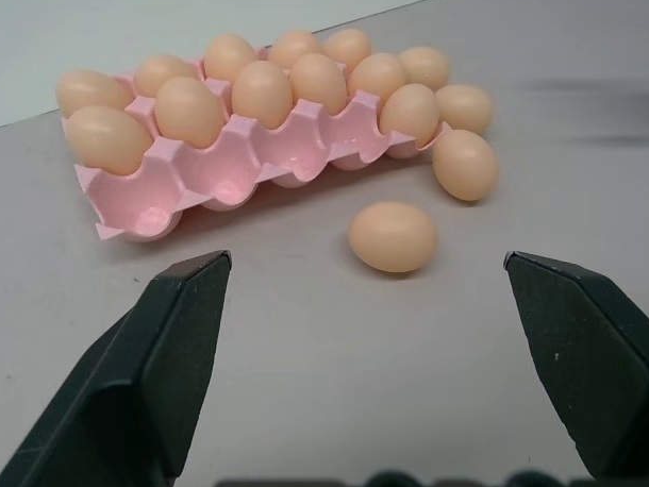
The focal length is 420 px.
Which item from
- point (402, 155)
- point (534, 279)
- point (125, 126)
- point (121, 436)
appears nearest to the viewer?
point (121, 436)

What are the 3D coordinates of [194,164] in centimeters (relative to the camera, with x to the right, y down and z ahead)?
(-7.6, -4.6, 24.6)

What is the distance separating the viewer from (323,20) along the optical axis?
1.387 feet

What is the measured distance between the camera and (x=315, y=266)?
9.13 inches

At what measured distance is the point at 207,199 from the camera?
217mm

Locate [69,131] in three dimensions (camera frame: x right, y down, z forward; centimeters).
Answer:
(-13.9, -6.1, 22.8)

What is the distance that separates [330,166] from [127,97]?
0.136 metres

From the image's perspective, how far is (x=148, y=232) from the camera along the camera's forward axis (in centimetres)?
22.9

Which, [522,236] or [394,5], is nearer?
[522,236]

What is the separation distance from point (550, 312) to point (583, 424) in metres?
0.022

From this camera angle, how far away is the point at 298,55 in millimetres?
296

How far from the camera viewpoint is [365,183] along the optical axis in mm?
280

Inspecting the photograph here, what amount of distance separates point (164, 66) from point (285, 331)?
186 millimetres

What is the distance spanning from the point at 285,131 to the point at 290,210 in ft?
0.166

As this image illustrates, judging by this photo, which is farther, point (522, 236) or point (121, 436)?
point (522, 236)

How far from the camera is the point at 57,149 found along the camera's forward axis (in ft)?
0.903

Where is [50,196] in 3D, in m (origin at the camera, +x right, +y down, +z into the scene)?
(-0.163, -0.028, 0.249)

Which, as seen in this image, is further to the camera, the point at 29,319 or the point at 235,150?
the point at 235,150

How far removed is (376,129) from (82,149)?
17.8 centimetres

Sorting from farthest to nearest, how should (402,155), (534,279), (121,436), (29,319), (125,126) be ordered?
(402,155) > (125,126) > (29,319) > (534,279) > (121,436)

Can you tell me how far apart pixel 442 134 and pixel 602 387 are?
235mm

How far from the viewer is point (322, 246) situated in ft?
0.792

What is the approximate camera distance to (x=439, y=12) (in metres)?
0.468
